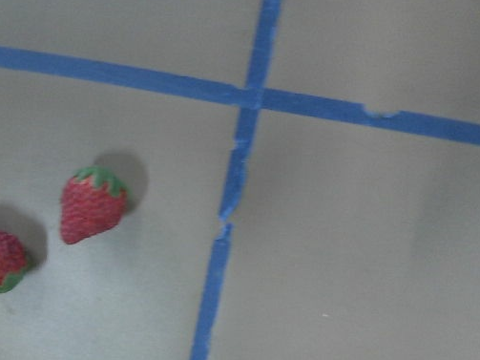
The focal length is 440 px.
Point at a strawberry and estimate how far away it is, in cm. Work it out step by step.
Position in the image: (94, 196)
Endpoints: (62, 212), (125, 186)
Span in pixels = √((125 − 62)² + (212 − 186)²) = 68 px
True span ≈ 3.1 cm
Distance = focal length × true span / span in pixels = 440 × 3.1 / 68 = 20.1 cm
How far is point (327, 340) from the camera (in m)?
0.239
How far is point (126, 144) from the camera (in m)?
0.224
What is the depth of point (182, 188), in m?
0.227
